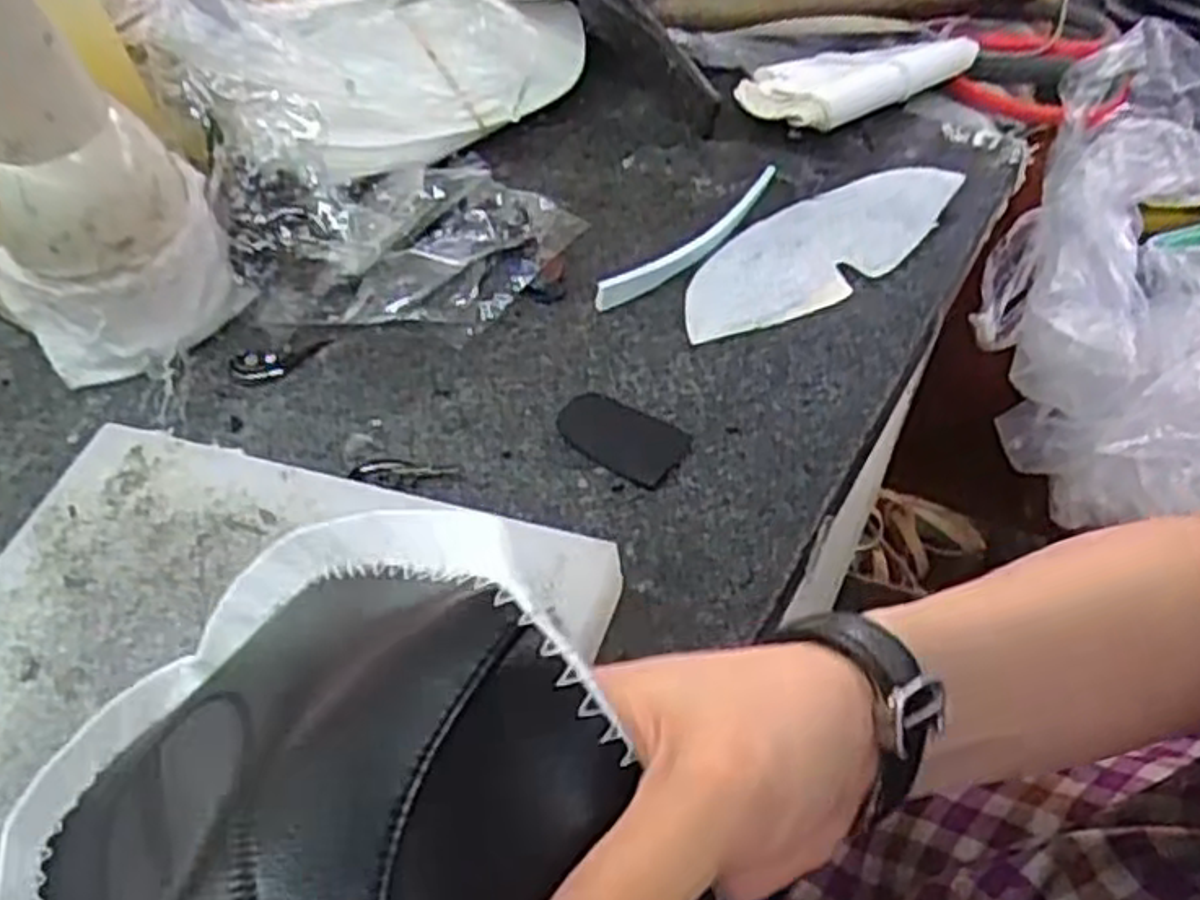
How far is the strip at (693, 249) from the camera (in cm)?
43.1
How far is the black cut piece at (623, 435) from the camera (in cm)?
38.3
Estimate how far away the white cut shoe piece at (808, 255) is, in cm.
42.6
